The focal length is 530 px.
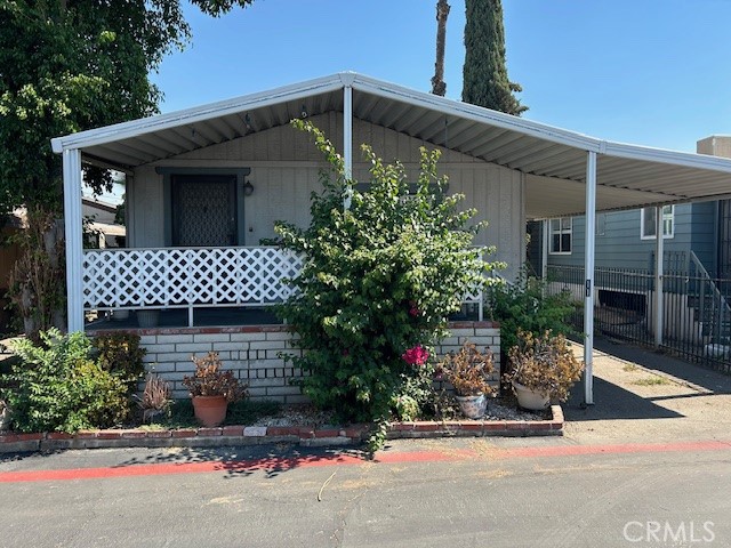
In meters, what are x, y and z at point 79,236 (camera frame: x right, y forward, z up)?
(-3.23, 5.95, 0.42)

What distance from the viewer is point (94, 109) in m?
7.14

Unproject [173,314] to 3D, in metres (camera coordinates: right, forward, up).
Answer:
(-2.89, 7.91, -0.61)

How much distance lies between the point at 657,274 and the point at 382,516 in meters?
8.74

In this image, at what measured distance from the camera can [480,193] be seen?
866 centimetres

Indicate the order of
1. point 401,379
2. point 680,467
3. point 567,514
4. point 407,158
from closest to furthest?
point 567,514 → point 680,467 → point 401,379 → point 407,158

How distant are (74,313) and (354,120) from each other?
493cm

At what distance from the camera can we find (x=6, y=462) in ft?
16.0

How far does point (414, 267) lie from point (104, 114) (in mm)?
5059

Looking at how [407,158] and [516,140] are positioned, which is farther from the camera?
[407,158]

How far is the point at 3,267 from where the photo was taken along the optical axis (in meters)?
11.1

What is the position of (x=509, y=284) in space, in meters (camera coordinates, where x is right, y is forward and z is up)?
(2.07, 7.53, -0.16)

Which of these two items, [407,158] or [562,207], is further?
[562,207]

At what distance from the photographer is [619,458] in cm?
494

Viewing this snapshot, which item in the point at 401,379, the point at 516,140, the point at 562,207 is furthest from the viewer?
the point at 562,207

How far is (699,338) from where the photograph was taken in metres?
9.70

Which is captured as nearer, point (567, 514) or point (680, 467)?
point (567, 514)

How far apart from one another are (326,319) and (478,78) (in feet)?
43.9

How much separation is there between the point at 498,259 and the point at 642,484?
4766 mm

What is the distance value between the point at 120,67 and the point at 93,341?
4.29m

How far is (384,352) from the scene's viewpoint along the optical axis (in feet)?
18.6

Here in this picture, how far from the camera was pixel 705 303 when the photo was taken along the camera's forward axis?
9.88 meters

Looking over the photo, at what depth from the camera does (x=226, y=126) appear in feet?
24.4
